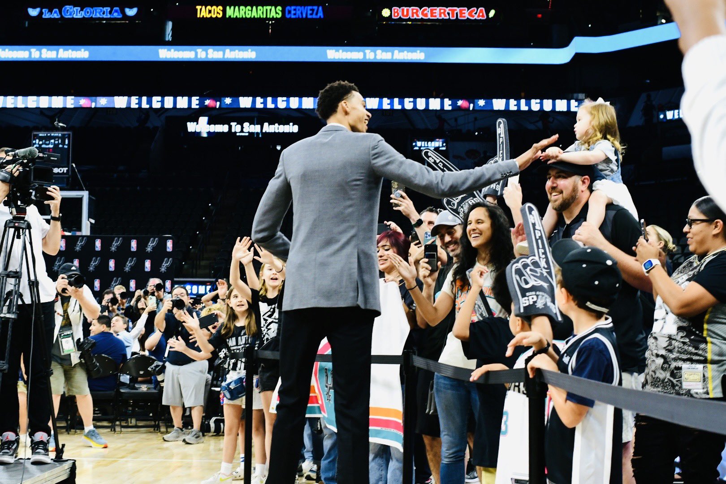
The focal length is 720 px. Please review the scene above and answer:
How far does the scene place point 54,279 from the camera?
1320 centimetres

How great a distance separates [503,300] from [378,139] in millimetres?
1246

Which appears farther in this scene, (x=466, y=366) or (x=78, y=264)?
(x=78, y=264)

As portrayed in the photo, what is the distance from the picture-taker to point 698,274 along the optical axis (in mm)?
2688

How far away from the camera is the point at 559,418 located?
221cm

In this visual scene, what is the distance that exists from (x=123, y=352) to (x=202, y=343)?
8.89 feet

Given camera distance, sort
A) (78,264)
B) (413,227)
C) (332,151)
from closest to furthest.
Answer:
1. (332,151)
2. (413,227)
3. (78,264)

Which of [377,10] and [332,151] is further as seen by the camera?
[377,10]

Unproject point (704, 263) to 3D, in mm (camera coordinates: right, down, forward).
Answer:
(1301, 83, 2732)

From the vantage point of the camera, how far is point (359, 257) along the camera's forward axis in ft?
8.14

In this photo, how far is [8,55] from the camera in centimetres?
1953

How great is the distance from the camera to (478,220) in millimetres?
3465

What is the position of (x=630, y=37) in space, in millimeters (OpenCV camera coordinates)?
(7483, -5704, 20062)

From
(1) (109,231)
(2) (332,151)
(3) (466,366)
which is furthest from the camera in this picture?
(1) (109,231)

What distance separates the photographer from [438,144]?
20.8 meters

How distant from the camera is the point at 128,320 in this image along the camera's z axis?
1093 centimetres

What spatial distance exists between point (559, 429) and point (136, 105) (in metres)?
19.6

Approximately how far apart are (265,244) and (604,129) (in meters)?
1.60

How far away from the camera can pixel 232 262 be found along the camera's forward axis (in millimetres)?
4328

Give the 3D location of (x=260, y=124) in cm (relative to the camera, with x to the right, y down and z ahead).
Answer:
(-309, -353, 2166)

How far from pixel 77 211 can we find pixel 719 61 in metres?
21.0

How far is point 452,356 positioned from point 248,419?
3.73 feet

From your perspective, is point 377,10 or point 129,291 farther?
point 377,10
